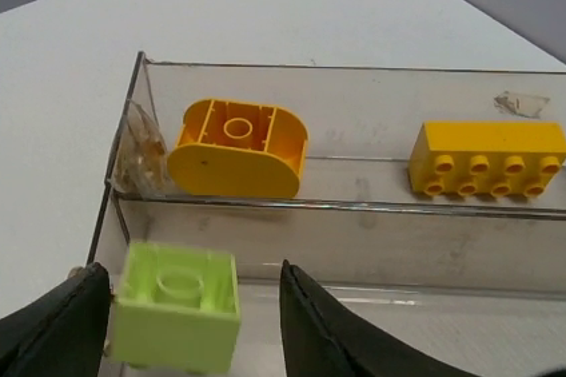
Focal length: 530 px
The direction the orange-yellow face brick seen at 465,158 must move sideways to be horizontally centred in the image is left.
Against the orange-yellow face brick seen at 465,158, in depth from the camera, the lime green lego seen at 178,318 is closer.
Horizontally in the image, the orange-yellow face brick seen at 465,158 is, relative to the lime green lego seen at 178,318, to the right.
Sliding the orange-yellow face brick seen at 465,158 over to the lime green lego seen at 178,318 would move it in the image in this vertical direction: down.
